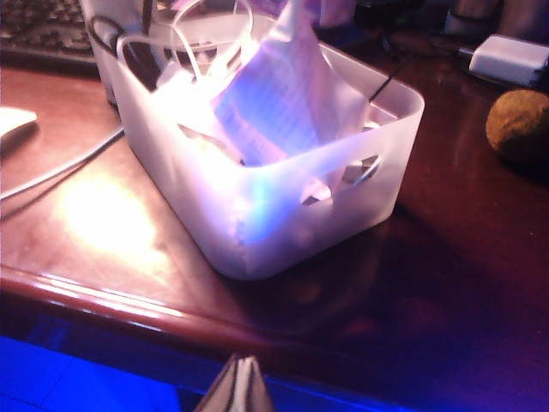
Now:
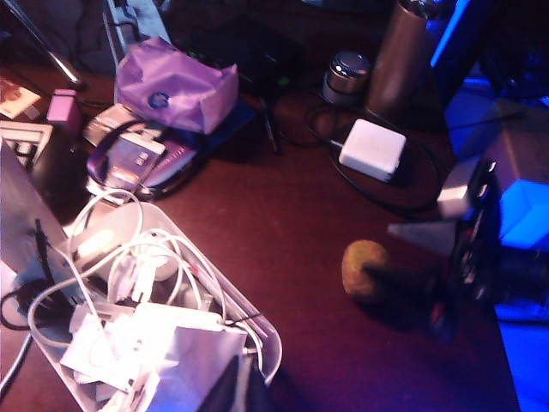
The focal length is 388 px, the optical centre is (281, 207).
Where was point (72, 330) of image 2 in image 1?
[159, 83]
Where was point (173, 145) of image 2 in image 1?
hidden
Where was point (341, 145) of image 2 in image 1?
[472, 52]
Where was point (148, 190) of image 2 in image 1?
hidden
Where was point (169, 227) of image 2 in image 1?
hidden
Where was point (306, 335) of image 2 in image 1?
[439, 185]
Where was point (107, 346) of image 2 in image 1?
[196, 94]
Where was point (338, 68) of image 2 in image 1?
out of view
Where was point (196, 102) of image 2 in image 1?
out of view
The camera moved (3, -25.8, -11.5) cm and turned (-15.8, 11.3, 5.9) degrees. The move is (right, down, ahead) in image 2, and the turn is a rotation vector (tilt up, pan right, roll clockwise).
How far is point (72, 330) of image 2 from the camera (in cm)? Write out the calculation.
Match in image 1: (159, 83)
Lens distortion: small
With the camera's turn undone = (159, 83) rotated by (15.8, -11.3, -5.9) degrees = (19, -49)
Disparity in y = -49 − 330 = -379 px
Pixels from centre = -49 − 207 = -256 px
Depth = (focal length × move down − pixels from centre × move ahead) / disparity = (388 × (-25.8) − (-256) × (-11.5)) / (-379) = (-10010.4 − 2944) / (-379) = -12954.4 / (-379) = 34.2 cm
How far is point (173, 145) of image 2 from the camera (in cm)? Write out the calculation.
Match in image 1: hidden, so can't triangulate
Depth ≈ 54.8 cm
